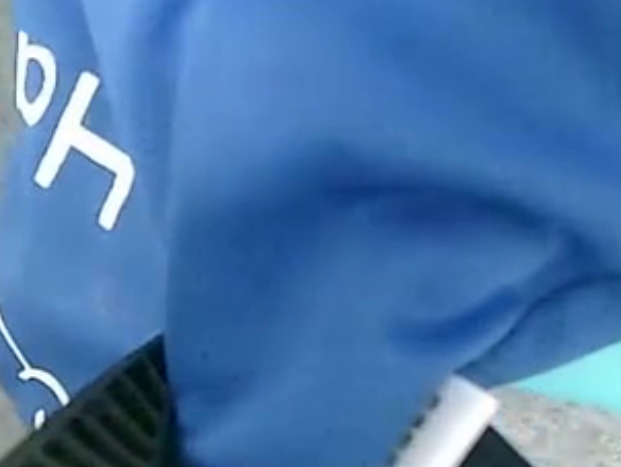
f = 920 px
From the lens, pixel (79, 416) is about 0.106 m away.
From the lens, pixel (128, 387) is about 0.112 m away.
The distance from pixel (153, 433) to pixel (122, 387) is 0.008 m.
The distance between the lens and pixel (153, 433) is 0.107 m.
